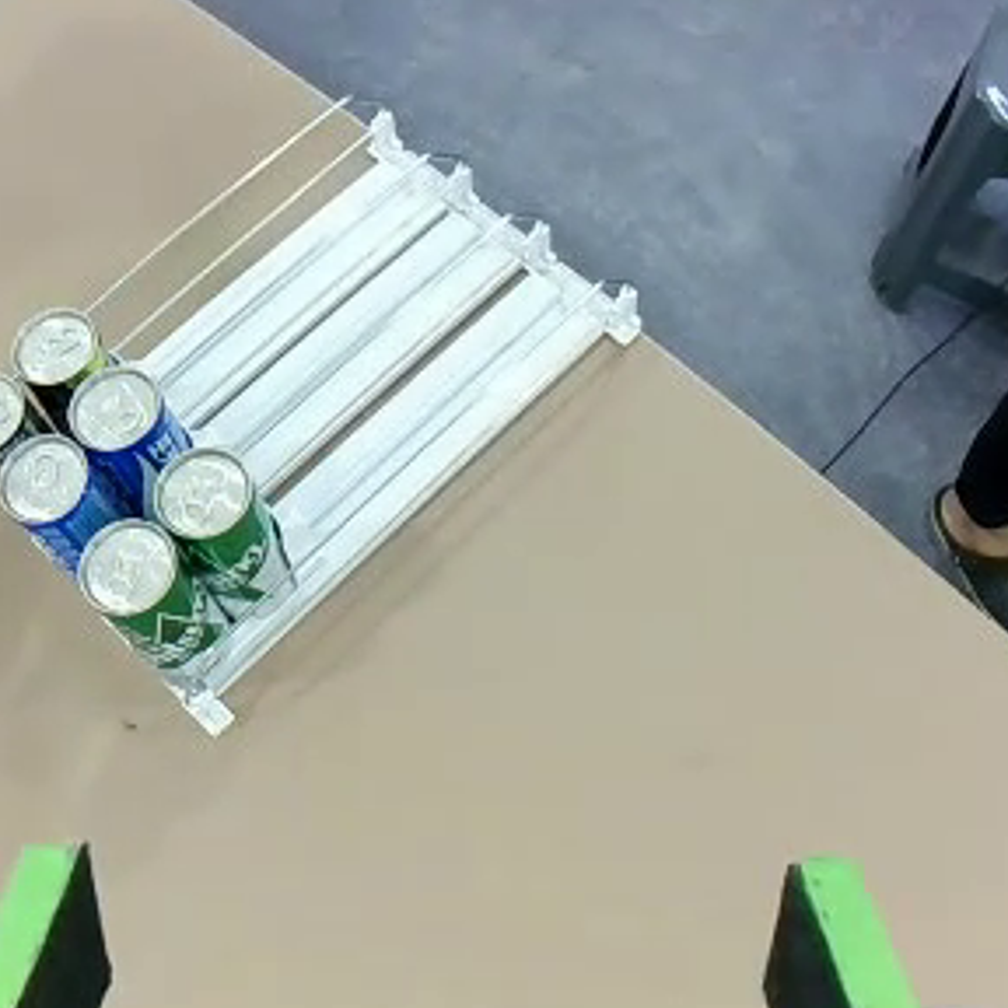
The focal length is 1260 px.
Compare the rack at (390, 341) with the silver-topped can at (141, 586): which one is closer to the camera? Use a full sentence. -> The nearer to the camera, of the rack at (390, 341) and the silver-topped can at (141, 586), is the silver-topped can.
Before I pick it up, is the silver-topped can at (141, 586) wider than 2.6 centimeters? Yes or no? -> Yes.
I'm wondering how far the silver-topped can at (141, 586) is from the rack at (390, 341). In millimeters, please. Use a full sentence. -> Taking depth into account, the rack at (390, 341) and the silver-topped can at (141, 586) are 277 millimeters apart.
